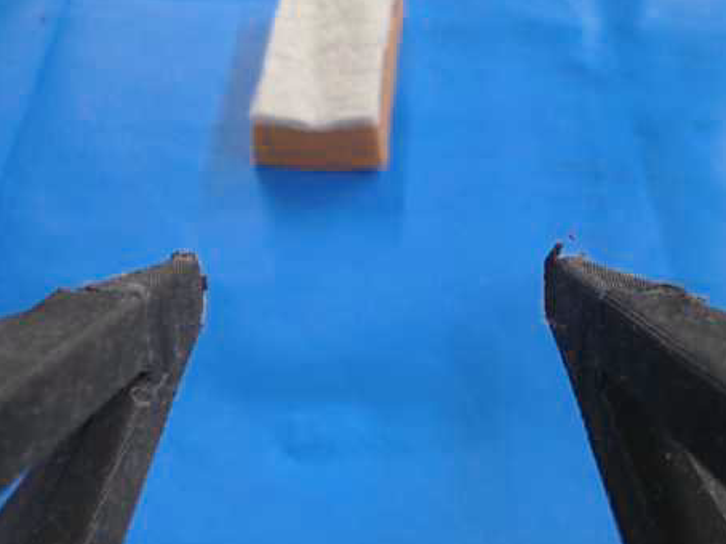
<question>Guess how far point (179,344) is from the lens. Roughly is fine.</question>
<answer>0.16 meters.</answer>
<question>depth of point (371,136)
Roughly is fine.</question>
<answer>Roughly 0.42 meters from the viewpoint.</answer>
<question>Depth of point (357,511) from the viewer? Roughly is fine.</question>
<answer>Its depth is about 0.34 meters.</answer>
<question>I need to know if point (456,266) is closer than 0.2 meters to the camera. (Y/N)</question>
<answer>N</answer>
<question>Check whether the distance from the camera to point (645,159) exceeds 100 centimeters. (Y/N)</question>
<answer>N</answer>
